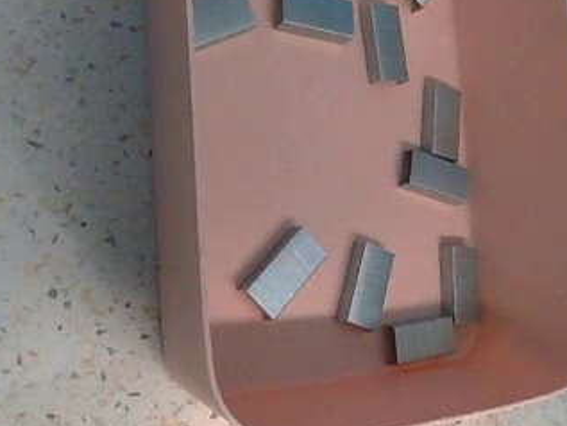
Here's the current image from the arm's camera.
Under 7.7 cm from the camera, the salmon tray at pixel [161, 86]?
nope
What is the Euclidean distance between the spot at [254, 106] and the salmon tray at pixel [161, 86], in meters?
0.038 m
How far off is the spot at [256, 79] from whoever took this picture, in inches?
8.2 in
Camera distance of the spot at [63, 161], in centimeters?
17.8 cm
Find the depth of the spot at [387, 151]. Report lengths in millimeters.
230 mm
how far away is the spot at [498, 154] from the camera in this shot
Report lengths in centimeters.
23.7 cm
